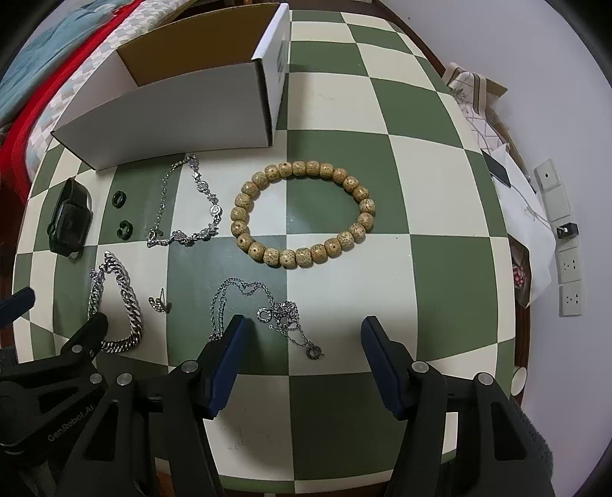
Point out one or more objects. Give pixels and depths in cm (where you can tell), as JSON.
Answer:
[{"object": "thin chain", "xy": [268, 306]}, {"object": "bead bracelet", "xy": [302, 214]}, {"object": "white box", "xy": [172, 115], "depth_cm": 10.4}]

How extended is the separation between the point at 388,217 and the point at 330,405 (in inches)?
4.57

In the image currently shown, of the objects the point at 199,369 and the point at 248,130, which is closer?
the point at 199,369

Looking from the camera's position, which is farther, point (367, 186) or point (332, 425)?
point (367, 186)

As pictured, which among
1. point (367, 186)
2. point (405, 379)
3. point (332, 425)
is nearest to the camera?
point (405, 379)

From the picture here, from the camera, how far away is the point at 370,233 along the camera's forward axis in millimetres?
134

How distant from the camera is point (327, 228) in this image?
134 millimetres

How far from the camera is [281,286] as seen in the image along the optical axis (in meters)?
0.128

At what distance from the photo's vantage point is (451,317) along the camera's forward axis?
12.5cm

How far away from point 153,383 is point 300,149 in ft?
0.497

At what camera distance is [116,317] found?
0.120 meters

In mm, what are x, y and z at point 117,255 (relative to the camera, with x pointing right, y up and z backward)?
(-133, 3, -129)

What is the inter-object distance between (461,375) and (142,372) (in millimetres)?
210

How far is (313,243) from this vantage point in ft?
0.436

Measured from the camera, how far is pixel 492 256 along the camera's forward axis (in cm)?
13.4

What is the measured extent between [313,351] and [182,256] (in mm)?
95

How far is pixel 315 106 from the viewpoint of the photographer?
0.154 metres

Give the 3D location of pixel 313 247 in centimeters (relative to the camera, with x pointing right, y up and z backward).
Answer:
(0.5, 0.6, -12.7)
